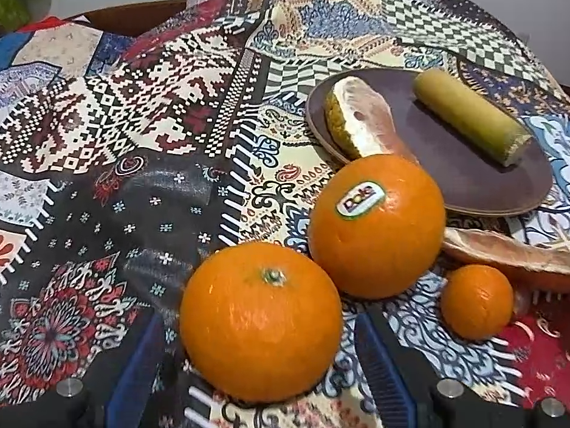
Input: Grasp planning: width of the orange @ [259, 310] (mm)? Roughly is fine. Format: JSON
Output: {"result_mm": 60}
Input: How far from the camera would you say the patchwork cloth @ [110, 182] is (mm)? Roughly is fine. Format: JSON
Output: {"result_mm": 208}
Input: Quick one: depth of the orange @ [259, 310] (mm)? Roughly is fine. Format: JSON
Output: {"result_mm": 122}
Input: Please tell me the depth of the peeled pomelo segment @ [542, 269] as seen from the camera. Measure in mm. Roughly is fine. Format: JSON
Output: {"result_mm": 147}
